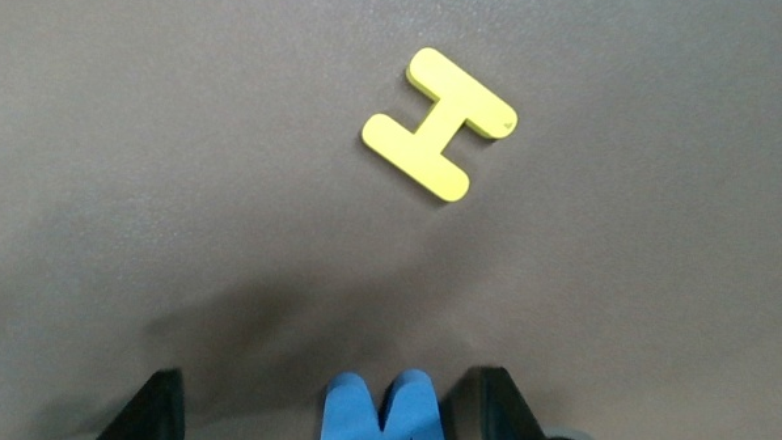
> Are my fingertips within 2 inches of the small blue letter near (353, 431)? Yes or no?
Yes.
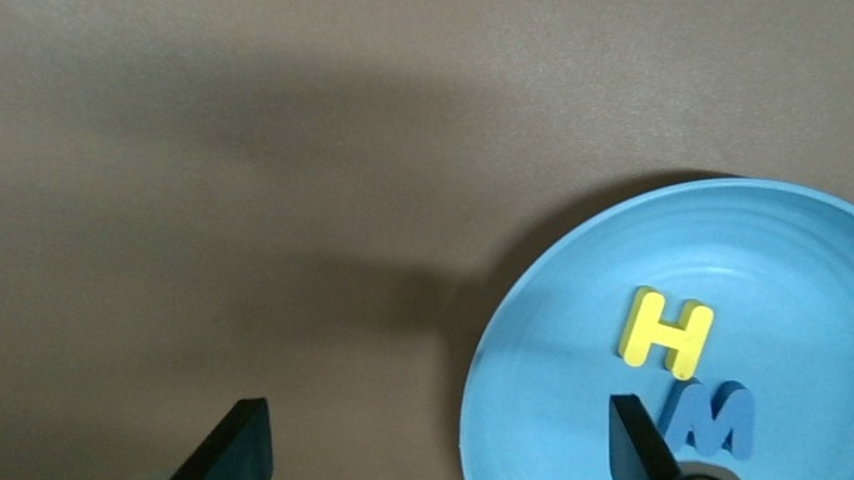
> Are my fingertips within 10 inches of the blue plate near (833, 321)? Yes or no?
Yes.
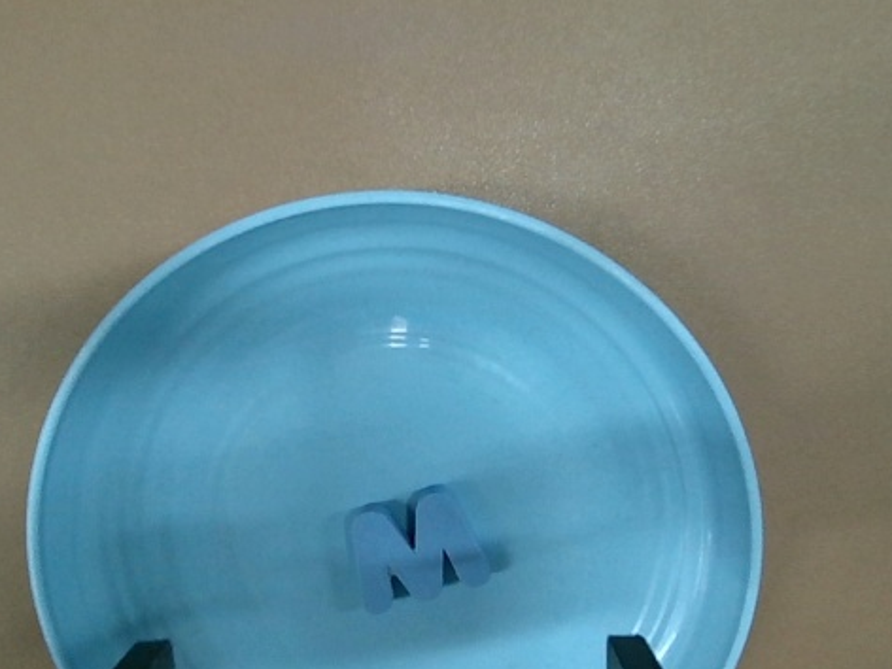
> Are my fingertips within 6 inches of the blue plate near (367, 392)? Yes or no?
Yes.
